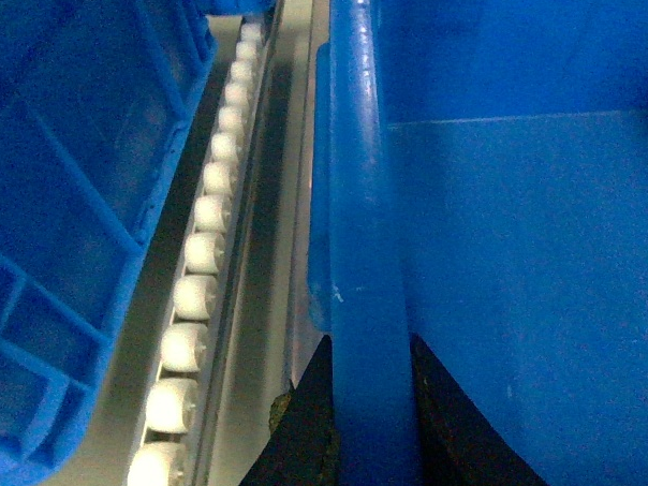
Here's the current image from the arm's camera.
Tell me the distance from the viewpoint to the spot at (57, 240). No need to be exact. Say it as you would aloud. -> twenty-three centimetres
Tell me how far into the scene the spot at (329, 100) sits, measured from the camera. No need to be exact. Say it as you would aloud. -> twelve centimetres
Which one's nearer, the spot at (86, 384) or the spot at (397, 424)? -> the spot at (397, 424)
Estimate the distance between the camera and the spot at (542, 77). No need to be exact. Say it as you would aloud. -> twenty-seven centimetres
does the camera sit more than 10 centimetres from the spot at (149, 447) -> yes
